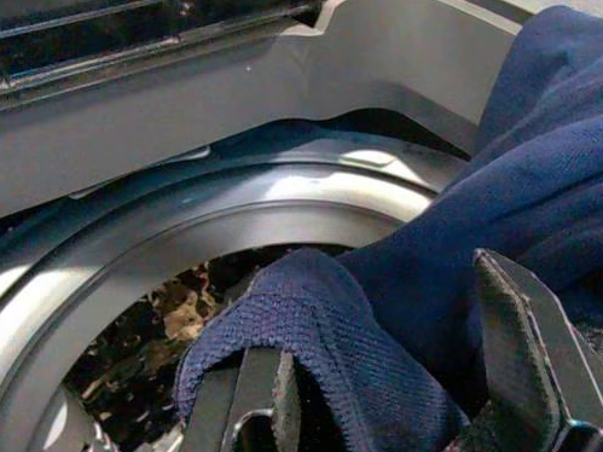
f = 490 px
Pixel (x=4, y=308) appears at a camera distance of 332mm.
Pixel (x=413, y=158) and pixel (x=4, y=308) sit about 305mm from each other.
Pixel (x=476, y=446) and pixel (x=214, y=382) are 68mm apart.
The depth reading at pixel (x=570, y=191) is 142mm.
